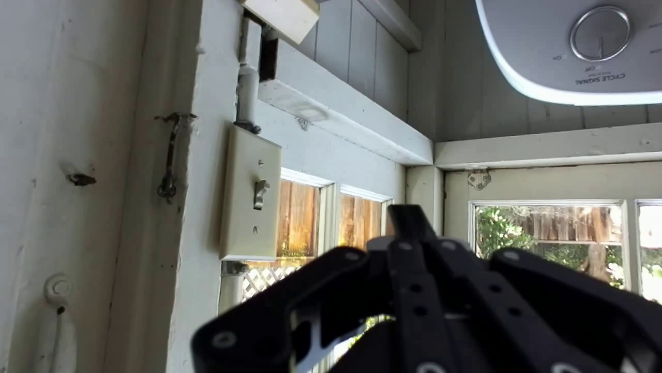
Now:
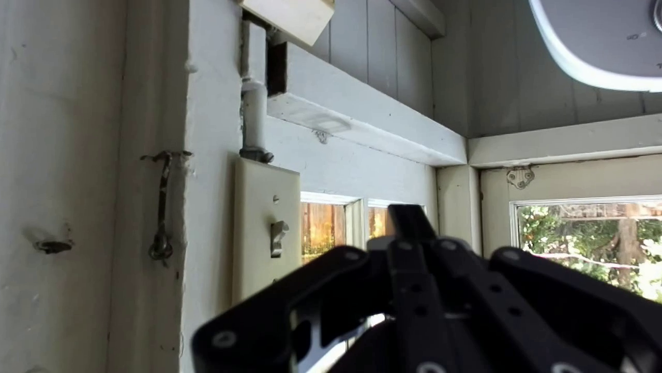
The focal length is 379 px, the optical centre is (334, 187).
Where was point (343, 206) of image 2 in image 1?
[319, 188]
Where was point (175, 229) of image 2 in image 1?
[179, 174]
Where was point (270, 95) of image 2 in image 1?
[261, 80]
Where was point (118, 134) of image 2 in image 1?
[136, 99]
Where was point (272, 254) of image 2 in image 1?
[254, 206]
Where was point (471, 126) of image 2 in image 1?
[438, 131]
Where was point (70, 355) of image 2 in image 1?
[86, 269]
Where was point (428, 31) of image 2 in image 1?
[406, 45]
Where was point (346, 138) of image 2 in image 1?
[324, 128]
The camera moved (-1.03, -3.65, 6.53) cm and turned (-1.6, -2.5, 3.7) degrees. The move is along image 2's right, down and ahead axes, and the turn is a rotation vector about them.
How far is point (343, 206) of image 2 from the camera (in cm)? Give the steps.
Match in image 1: (319, 188)
Lens distortion: small
Corrected for the turn = (319, 188) rotated by (1.6, 2.5, -3.7) degrees = (335, 178)
Parallax in y = 178 - 206 = -28 px
Pixels from centre = 178 - 187 = -9 px
Depth = (focal length · move down - pixels from centre · move ahead) / parallax = (379 · (-3.65) - (-9) · 6.53) / (-28) = (-1383.35 - (-58.77)) / (-28) = -1324.58 / (-28) = 47.3 cm
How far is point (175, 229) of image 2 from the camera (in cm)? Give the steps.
Match in image 1: (179, 174)
Lens distortion: small
Corrected for the turn = (179, 174) rotated by (1.6, 2.5, -3.7) degrees = (197, 173)
Parallax in y = 173 - 229 = -56 px
Pixels from centre = 173 - 187 = -14 px
Depth = (focal length · move down - pixels from centre · move ahead) / parallax = (379 · (-3.65) - (-14) · 6.53) / (-56) = (-1383.35 - (-91.42)) / (-56) = -1291.93 / (-56) = 23.1 cm
